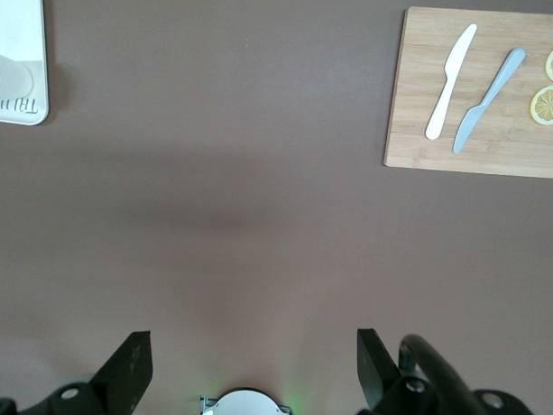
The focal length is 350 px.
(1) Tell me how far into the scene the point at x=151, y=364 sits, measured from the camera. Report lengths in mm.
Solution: Approximately 147 millimetres.
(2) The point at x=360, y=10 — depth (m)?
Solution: Approximately 0.525 metres.
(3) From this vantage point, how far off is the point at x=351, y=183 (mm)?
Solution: Approximately 594 millimetres.
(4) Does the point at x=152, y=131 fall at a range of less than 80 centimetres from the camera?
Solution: Yep.
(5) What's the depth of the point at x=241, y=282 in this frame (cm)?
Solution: Approximately 64.8 centimetres.
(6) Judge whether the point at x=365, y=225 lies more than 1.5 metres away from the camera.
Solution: Nope.
